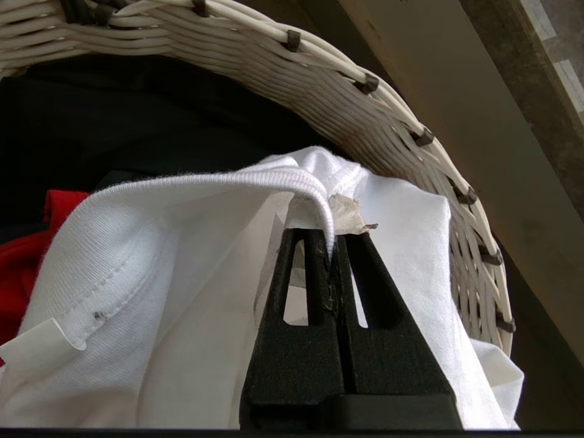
Which is nearer in depth, the spot at pixel (571, 294) or the spot at pixel (147, 65)? -> the spot at pixel (147, 65)
Say the depth of the spot at pixel (530, 249). Use m. -> about 0.512 meters
From where the camera stands, is the spot at pixel (557, 311) or the spot at pixel (351, 135) closer? -> the spot at pixel (351, 135)
Which lies at a shorter distance from the camera: the spot at pixel (58, 97) or the spot at pixel (575, 343)? -> the spot at pixel (58, 97)
How much is the distance from the spot at pixel (147, 65) to the spot at pixel (557, 311) (m)? -> about 0.626 meters
Straight-line distance, the spot at pixel (530, 249) to the spot at pixel (575, 343) (m)? -> about 0.214 meters
